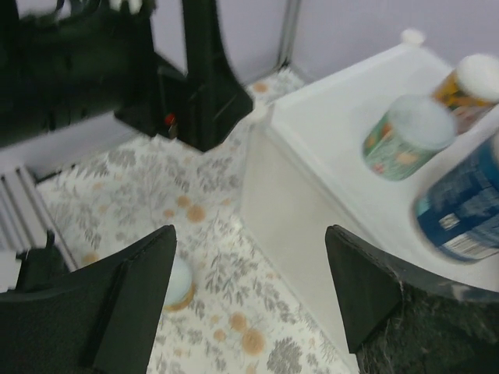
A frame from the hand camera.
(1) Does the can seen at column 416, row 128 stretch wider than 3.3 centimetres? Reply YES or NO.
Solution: YES
